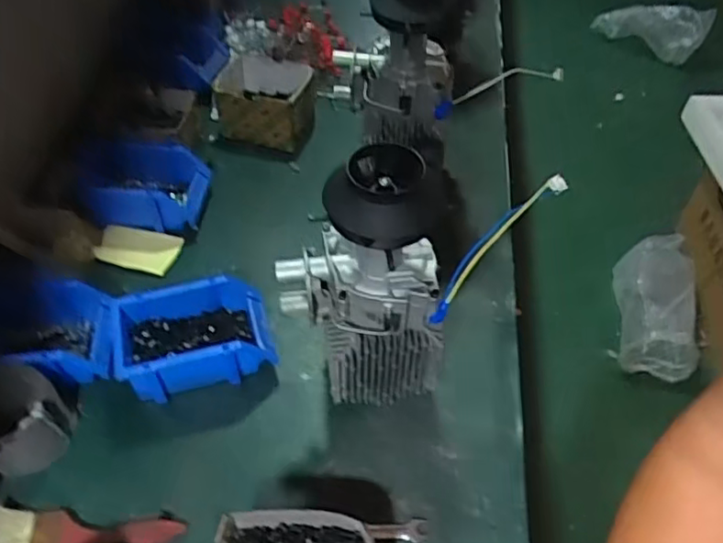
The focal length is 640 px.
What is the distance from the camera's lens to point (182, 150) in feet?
3.23

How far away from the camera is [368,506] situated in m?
0.70

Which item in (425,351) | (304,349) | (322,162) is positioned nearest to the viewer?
(425,351)

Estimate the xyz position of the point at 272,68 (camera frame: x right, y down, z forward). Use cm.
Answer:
(-15.1, -34.8, 109.8)

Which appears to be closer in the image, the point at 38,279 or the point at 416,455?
the point at 416,455

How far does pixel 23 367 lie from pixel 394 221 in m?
0.47

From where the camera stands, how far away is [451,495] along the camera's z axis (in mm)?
707

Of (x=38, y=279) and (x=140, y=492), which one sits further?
(x=38, y=279)

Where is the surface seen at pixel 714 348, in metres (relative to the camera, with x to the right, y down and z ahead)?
(0.910, 0.198, 1.656)

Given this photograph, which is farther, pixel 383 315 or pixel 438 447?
pixel 438 447

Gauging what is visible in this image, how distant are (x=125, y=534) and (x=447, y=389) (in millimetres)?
390

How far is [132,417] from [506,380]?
469 millimetres

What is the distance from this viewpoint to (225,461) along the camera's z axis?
29.02 inches

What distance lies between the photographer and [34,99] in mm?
970

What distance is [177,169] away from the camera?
1003 millimetres

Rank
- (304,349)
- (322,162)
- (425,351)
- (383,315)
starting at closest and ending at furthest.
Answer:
(383,315), (425,351), (304,349), (322,162)

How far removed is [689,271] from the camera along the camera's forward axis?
1.70 m

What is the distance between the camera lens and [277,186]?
3.428 ft

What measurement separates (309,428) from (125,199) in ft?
1.46

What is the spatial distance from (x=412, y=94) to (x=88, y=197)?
1.688ft

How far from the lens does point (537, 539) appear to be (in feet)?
4.43

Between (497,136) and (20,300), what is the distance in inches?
34.60

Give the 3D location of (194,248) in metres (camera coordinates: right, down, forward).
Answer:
(-0.258, -0.036, 0.990)
